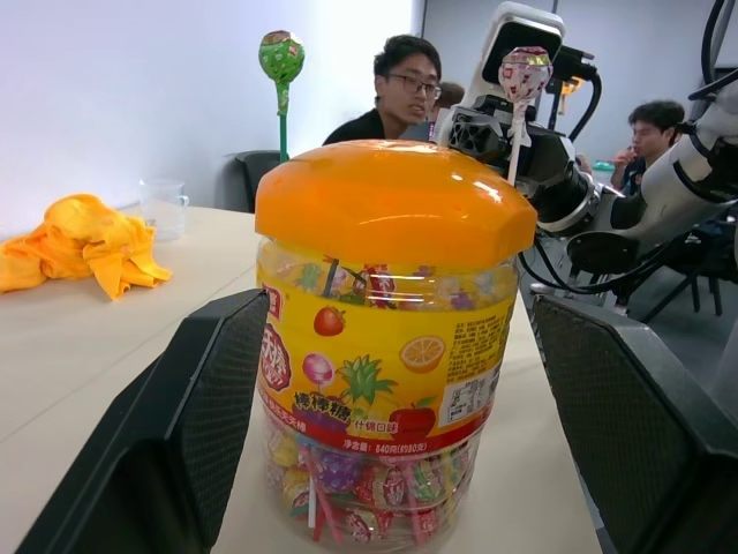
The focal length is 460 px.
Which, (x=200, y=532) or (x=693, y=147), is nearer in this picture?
(x=200, y=532)

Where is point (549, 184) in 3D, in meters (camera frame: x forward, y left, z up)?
(0.341, -0.137, 0.072)

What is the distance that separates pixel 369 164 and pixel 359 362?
0.243 feet

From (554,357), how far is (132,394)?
0.078 metres

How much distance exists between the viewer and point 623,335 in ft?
0.237

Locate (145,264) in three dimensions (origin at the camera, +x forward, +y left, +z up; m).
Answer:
(0.589, 0.285, 0.019)

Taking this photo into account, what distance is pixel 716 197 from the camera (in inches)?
13.20

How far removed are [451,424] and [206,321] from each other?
141 mm

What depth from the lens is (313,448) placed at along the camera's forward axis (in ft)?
0.621

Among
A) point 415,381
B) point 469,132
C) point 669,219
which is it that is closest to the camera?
point 415,381

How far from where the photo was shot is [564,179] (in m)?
0.343

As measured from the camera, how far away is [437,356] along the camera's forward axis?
0.564 ft

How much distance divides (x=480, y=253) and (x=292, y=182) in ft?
0.246

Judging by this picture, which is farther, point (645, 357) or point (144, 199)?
point (144, 199)

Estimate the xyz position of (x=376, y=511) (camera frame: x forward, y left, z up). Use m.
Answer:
(0.204, -0.005, -0.105)

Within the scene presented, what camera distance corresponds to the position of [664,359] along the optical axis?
68 mm

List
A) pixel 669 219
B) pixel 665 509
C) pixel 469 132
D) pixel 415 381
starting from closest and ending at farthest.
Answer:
1. pixel 665 509
2. pixel 415 381
3. pixel 469 132
4. pixel 669 219

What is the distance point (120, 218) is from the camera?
0.576 metres

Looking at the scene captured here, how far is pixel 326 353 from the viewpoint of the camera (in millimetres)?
168

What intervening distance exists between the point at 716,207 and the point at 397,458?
32.5 centimetres

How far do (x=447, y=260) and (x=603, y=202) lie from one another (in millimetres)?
301

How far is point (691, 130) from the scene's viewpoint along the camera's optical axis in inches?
13.26

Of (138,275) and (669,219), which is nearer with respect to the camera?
(669,219)
